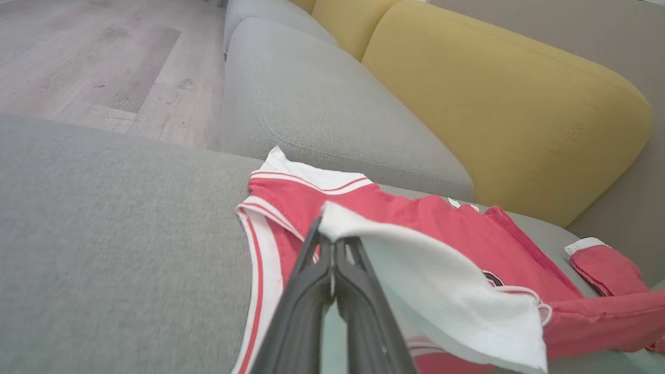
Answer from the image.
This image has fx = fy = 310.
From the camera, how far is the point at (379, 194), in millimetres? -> 383
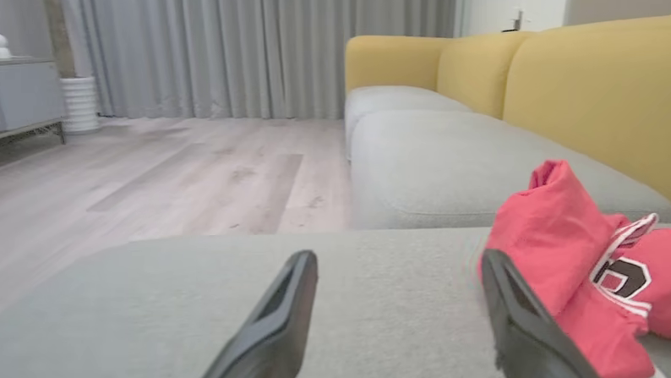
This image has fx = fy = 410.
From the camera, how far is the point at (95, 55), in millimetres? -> 3714
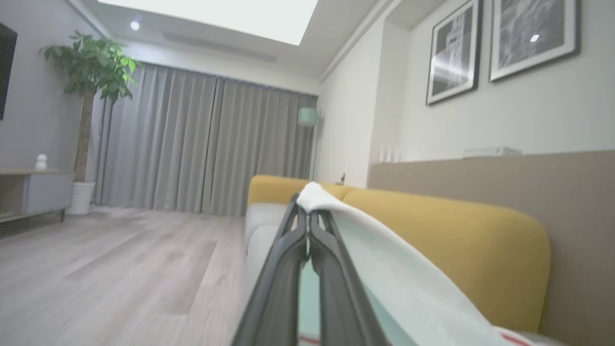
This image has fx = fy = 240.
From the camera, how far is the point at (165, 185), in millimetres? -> 3397
